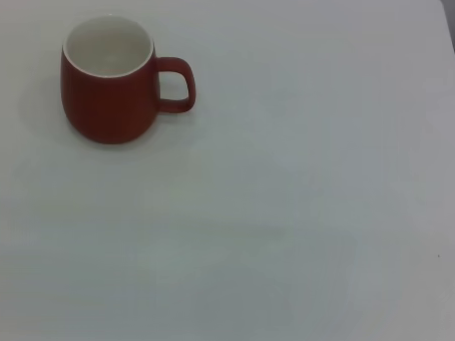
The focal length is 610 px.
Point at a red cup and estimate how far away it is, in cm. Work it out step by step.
Location: (112, 103)
Opposite edges: (90, 19), (148, 128)
Size in the image = √((148 - 90)² + (128 - 19)²) = 123 px
Physical size ≈ 10.7 cm
Distance from the camera = focal length × physical size / size in the image = 610 × 10.7 / 123 = 53.1 cm
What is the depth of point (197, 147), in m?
0.571
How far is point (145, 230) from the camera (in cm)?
52.2
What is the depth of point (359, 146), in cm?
57.4
